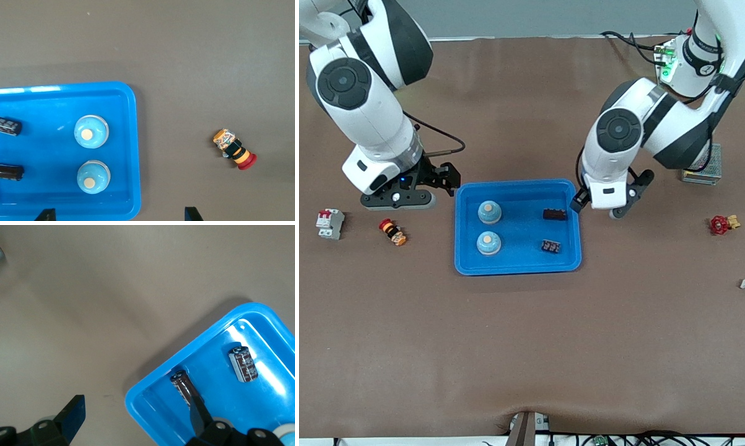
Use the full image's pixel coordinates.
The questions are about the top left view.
Ignoring sideways offset, the tray at pixel column 134, row 137 is ahead of the fingertips along the gripper's axis by 23.5 cm.
Ignoring sideways offset, the bell at pixel column 92, row 132 is ahead of the fingertips along the gripper's axis by 22.7 cm.
Ignoring sideways offset, the capacitor at pixel column 5, row 171 is ahead of the fingertips along the gripper's axis by 25.9 cm.
To line up with the tray at pixel column 134, row 137, the gripper must shift right.
The planar move that aligns the end effector with the bell at pixel column 92, row 132 is 6.2 cm to the left and 3.3 cm up.
In the photo, the capacitor at pixel column 5, row 171 is found to the left of the gripper.
The up/down offset of the tray at pixel column 134, row 137 from the tool axis, in the end effector's frame, is 2.4 cm up.
